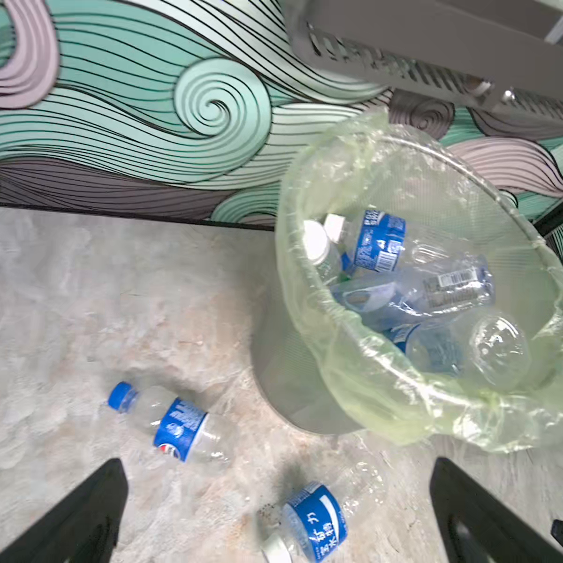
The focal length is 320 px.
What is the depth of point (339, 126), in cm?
30.4
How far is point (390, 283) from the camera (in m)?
0.335
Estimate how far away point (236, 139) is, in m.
0.483
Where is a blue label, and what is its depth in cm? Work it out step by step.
Location: (183, 419)
Opposite edges: (161, 420), (195, 435)
Span in pixels = √((195 − 161)² + (435 − 420)²) = 37 px
Real span ≈ 4.1 cm
Depth = focal length × real span ÷ span in pixels = 320 × 4.1 ÷ 37 = 35.5 cm
